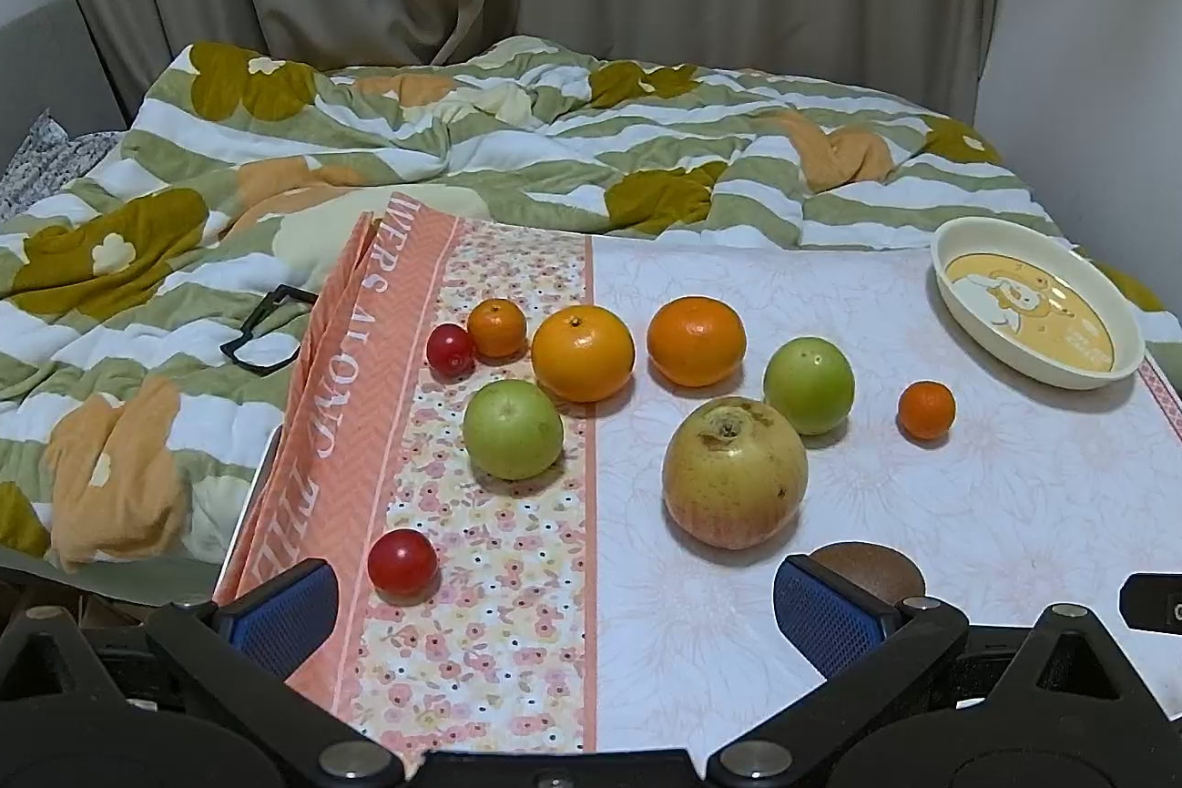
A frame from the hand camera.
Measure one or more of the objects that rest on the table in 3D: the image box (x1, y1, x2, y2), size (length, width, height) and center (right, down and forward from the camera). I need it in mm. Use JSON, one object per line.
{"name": "green apple", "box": [663, 396, 808, 549], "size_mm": [63, 56, 59], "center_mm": [67, 46, 318]}
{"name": "red cherry tomato", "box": [367, 528, 438, 597], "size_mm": [30, 24, 24], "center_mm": [-87, 82, 306]}
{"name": "green apple", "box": [463, 379, 564, 481], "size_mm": [46, 35, 46], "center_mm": [-40, 23, 349]}
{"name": "orange fruit", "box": [647, 296, 747, 388], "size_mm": [57, 39, 41], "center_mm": [63, -26, 401]}
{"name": "red cherry tomato", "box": [426, 323, 475, 379], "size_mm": [28, 21, 24], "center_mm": [-85, -23, 408]}

